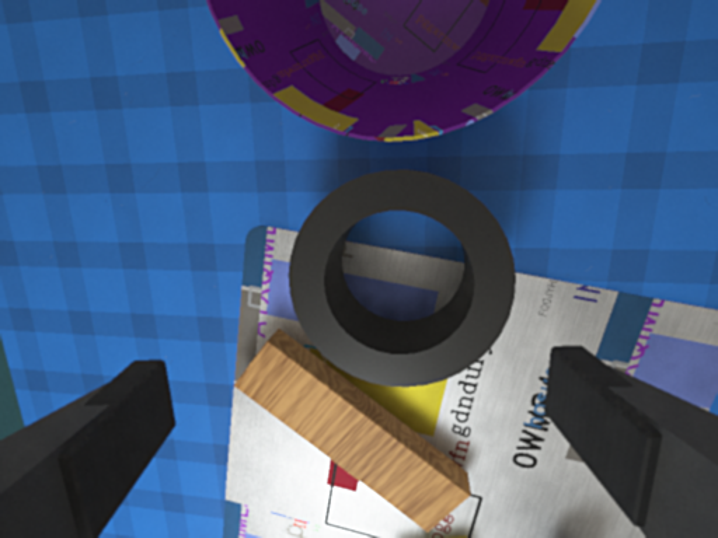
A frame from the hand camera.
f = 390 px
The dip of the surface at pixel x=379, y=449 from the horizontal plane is 0°.
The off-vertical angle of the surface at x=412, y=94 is 33°.
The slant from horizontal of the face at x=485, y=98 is 59°.
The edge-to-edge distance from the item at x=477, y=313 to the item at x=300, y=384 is 3.1 centimeters.
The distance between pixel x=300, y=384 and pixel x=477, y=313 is 12.4 centimeters.
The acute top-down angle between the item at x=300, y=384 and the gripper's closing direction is 39°.
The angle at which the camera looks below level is 73°.
